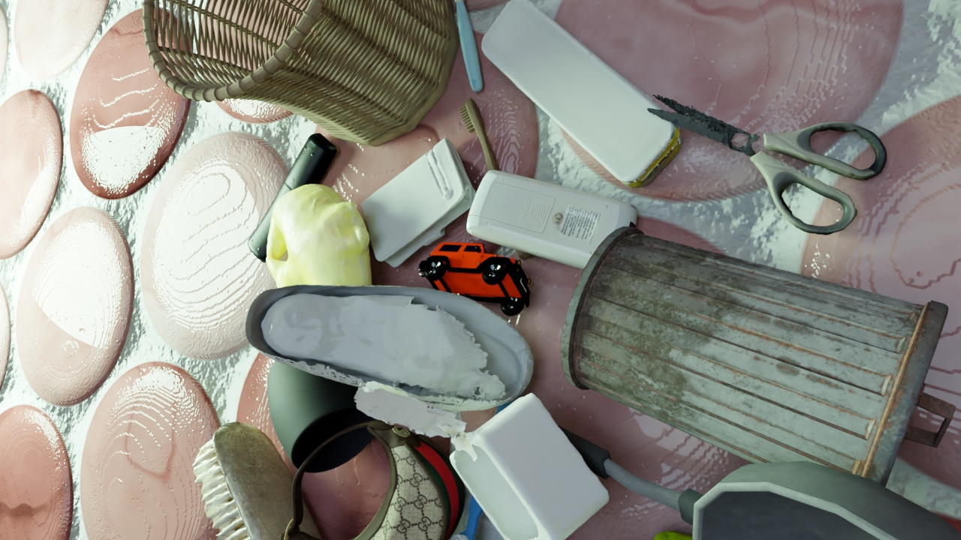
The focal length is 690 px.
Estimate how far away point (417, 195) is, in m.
0.633
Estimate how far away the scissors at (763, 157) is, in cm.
49.4
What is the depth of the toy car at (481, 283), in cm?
59.0
